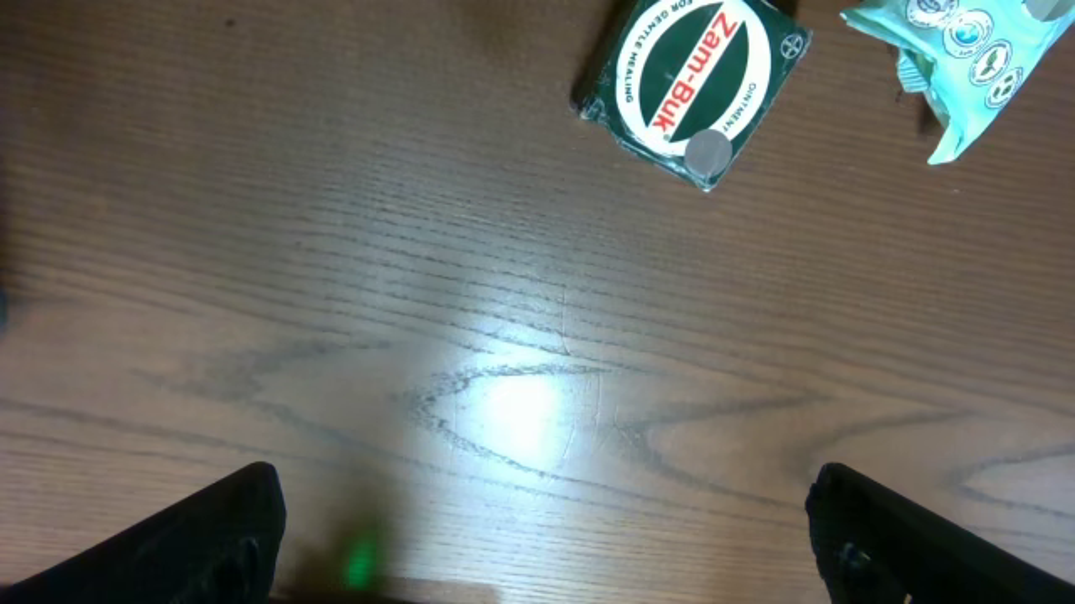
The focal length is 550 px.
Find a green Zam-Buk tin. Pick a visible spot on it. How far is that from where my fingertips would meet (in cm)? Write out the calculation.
Where the fingertips would meet: pixel (536, 496), depth ≈ 9.5 cm
Green Zam-Buk tin: pixel (684, 84), depth ≈ 19.1 cm
Ahead = object depth − fingertip depth = 19.1 − 9.5 = 9.6 cm
Right of the fingertips ≈ 5.1 cm
Down from the fingertips ≈ -11.1 cm
Total distance = √(ahead² + right² + down²) = √(9.6² + 5.1² + (-11.1)²) = 15.5 cm
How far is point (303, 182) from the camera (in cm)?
22.8
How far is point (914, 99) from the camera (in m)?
0.220
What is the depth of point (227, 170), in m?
0.225
